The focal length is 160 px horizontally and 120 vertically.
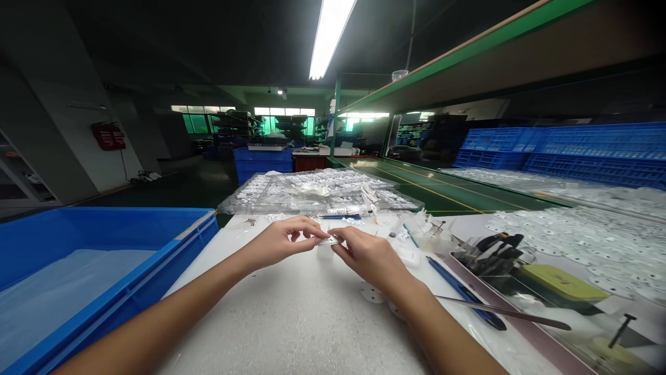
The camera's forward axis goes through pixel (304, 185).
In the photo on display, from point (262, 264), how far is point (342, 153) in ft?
6.373

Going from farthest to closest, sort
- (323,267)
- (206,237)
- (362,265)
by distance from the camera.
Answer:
(206,237) → (323,267) → (362,265)

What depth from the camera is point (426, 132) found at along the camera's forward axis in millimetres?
6069

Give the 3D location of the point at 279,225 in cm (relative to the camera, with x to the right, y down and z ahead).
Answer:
(-3.6, 7.5, 23.3)

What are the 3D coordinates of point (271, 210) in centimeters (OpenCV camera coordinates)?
(-11.3, 11.2, 54.8)

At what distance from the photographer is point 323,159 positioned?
2.152 m

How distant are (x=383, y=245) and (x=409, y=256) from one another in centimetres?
16.0

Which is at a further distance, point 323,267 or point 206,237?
point 206,237

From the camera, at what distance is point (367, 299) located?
0.250 metres

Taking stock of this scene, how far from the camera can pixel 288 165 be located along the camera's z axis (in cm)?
202.5

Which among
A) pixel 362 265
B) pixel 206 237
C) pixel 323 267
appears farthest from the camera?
pixel 206 237

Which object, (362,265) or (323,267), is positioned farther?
(323,267)

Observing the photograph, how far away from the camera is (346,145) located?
2.047 metres

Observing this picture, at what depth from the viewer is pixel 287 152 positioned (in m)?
1.897

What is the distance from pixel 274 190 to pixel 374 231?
1.384 ft

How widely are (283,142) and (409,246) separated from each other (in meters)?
1.686

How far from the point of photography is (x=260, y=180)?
0.809 m

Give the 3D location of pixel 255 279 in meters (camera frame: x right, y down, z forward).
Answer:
(-0.085, 0.215, 0.280)

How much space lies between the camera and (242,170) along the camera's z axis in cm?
201.6

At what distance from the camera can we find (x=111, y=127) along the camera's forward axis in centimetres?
197.9

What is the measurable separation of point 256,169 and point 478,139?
221.7 cm

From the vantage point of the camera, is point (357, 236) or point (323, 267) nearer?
point (357, 236)

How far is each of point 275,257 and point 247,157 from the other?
1867 millimetres
